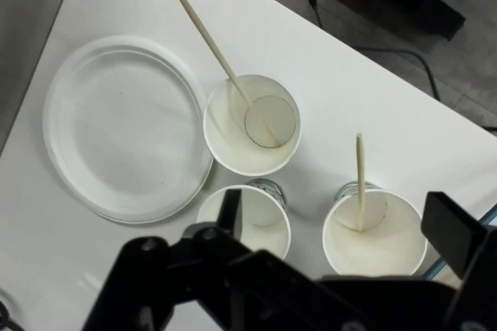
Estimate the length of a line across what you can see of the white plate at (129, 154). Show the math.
True size ≈ 22.6 cm
Opposite edges: (112, 36), (139, 223)
Size in the image = √((139 − 112)² + (223 − 36)²) = 189 px
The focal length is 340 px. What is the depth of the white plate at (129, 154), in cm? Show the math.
Depth = focal length × true size ÷ size in the image = 340 × 22.6 ÷ 189 = 40.7 cm
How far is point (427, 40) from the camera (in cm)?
113.2
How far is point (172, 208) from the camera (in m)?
0.416
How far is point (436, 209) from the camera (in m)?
0.146
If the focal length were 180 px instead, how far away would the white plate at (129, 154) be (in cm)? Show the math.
Depth = focal length × true size ÷ size in the image = 180 × 22.6 ÷ 189 = 21.5 cm
